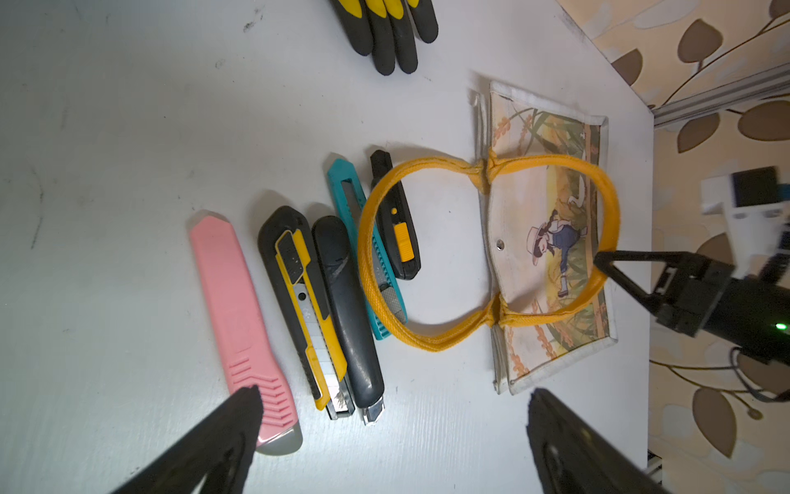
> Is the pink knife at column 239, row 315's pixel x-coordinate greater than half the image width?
no
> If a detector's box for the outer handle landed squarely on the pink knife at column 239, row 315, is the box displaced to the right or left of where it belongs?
left
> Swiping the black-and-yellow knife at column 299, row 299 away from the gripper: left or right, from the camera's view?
left
